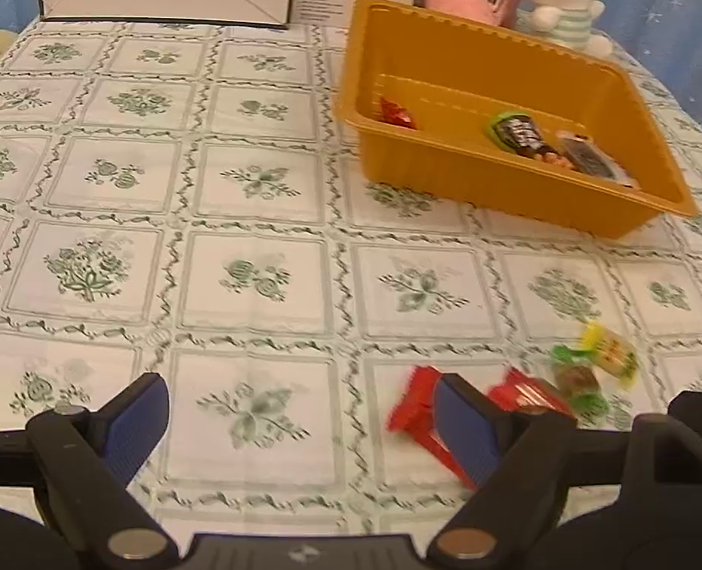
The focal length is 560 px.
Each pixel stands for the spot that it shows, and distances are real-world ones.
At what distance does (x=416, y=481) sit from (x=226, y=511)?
0.089 metres

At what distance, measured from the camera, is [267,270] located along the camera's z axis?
321 millimetres

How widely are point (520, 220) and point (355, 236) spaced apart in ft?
0.423

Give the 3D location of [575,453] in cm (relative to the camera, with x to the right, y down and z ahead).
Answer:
(3.9, 2.9, 8.9)

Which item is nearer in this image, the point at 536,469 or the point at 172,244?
the point at 536,469

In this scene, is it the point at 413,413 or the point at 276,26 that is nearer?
the point at 413,413

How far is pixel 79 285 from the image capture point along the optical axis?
28.7 centimetres

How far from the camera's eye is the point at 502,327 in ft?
1.071

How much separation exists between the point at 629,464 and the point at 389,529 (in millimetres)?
178

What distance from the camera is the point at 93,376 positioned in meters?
0.254

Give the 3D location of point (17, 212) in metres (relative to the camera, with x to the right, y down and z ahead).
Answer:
(-0.210, -0.044, 0.309)

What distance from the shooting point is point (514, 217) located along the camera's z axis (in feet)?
1.297

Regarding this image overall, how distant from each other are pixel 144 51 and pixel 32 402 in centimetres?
35.6

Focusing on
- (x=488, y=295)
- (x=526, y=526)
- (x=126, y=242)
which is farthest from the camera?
(x=488, y=295)

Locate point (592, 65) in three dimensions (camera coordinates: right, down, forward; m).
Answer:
(0.231, -0.200, 0.465)

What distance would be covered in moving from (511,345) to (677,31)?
800 mm

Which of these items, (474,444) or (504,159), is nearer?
(474,444)

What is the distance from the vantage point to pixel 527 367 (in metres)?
0.310

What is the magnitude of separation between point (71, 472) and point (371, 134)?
0.298 metres

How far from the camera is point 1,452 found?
8.0cm

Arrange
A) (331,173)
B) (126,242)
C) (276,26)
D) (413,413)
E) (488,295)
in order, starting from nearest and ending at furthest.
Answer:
(413,413)
(126,242)
(488,295)
(331,173)
(276,26)

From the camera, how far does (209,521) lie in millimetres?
223

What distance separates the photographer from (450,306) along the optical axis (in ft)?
1.084
